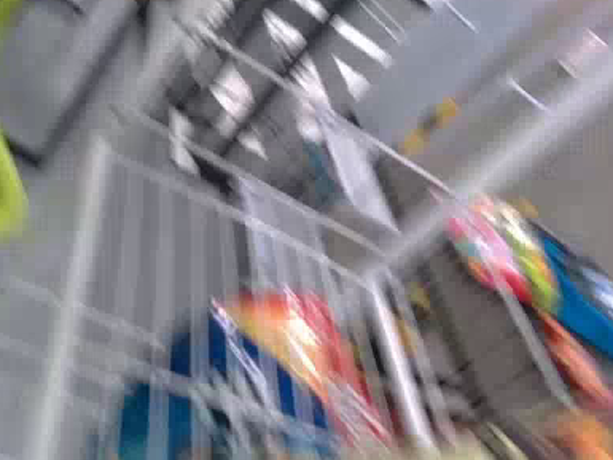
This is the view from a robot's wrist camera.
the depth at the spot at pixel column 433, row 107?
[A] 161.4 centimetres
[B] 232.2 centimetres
[B] 232.2 centimetres
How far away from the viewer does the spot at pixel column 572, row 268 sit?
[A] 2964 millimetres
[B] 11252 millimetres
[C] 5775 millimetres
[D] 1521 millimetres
[D] 1521 millimetres
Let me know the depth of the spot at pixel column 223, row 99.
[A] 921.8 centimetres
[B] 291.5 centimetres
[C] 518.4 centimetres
[B] 291.5 centimetres
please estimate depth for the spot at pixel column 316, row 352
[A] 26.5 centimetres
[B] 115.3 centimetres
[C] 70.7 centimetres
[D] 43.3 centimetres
[D] 43.3 centimetres
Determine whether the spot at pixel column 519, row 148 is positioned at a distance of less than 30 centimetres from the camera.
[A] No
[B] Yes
[A] No
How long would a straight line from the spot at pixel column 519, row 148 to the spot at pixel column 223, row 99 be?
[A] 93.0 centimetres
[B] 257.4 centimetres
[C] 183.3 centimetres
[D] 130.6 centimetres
[B] 257.4 centimetres
